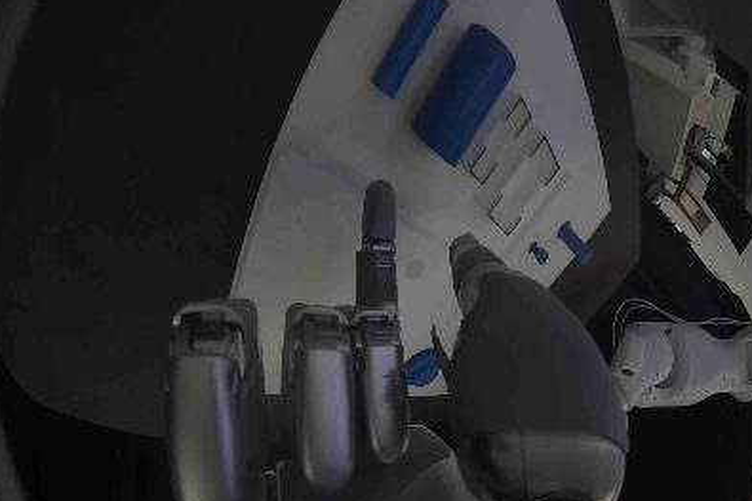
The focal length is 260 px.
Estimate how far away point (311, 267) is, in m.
0.175
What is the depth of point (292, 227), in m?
0.153
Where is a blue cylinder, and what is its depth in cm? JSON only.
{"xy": [480, 67], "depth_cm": 11.1}
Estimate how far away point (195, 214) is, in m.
0.124
